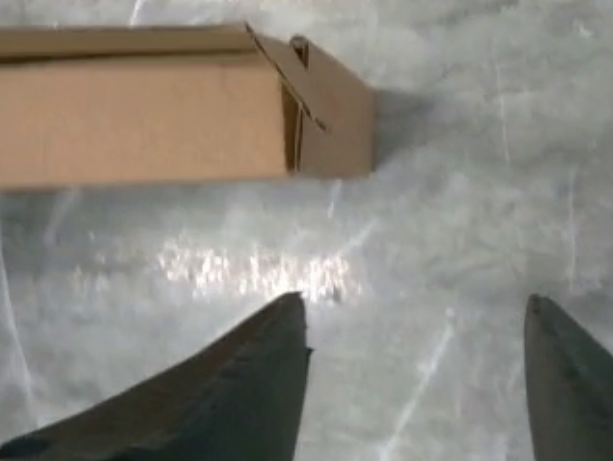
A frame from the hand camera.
**Does the surface at (432, 380) or the surface at (585, 361) sit farther from the camera? Reply in plain English.**
Of the surface at (432, 380) and the surface at (585, 361), the more distant from the viewpoint is the surface at (432, 380).

**Which one is more in the foreground, the surface at (268, 363) or the surface at (428, 305)? Reply in plain English.**
When the surface at (268, 363) and the surface at (428, 305) are compared by distance to the camera, the closer is the surface at (268, 363).

**What's nearer the camera in this picture, the surface at (155, 369) or the surface at (438, 6)? Reply in plain English.**
Between the surface at (438, 6) and the surface at (155, 369), the nearer to the camera turns out to be the surface at (438, 6).

**Camera-to-surface at (598, 20) range? Reply in plain English.**
The distance between the lens and the surface at (598, 20) is 0.204 meters.

**I need the actual distance from the surface at (438, 6) to the surface at (585, 361), not the on-screen one. Reply in plain English.**
Measured point to point, the surface at (438, 6) and the surface at (585, 361) are 0.140 meters apart.

